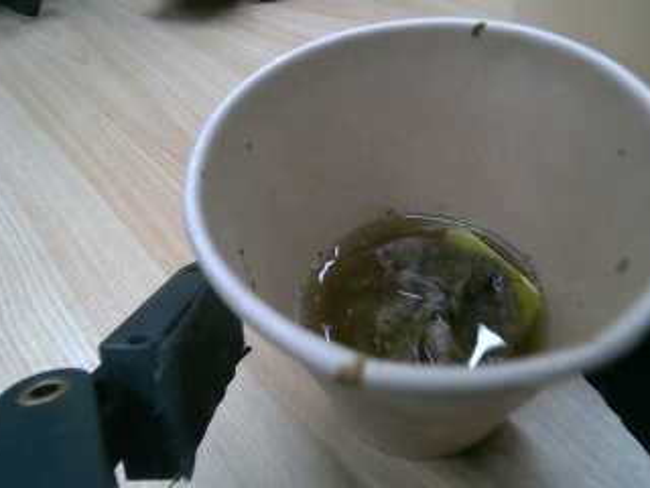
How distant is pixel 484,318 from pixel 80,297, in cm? ~13.8 centimetres
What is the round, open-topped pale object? A paper cup
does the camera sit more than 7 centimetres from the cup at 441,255 yes
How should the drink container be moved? Keep it upright and grip gently
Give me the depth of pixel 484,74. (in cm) ~8.5 centimetres
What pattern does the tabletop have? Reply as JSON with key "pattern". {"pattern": "wood grain"}
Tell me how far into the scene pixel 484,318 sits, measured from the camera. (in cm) ~8.9 centimetres
